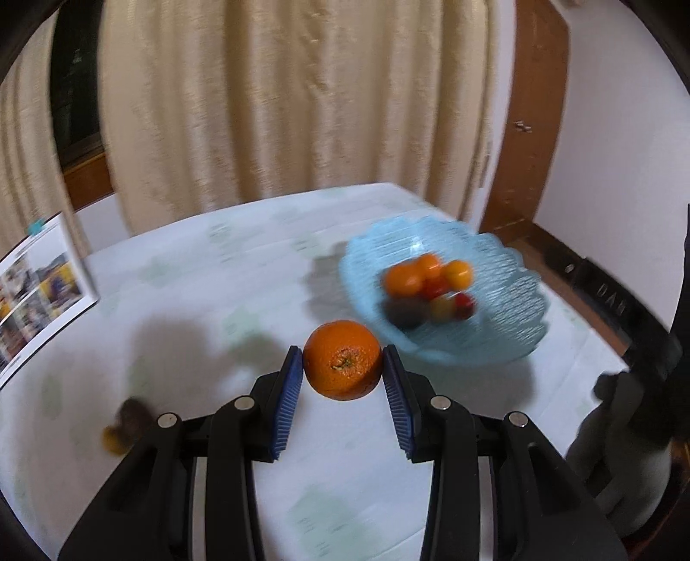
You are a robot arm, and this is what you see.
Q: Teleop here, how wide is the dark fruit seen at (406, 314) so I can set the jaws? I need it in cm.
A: 3.1 centimetres
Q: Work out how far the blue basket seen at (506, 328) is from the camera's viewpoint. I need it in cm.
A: 23.8 centimetres
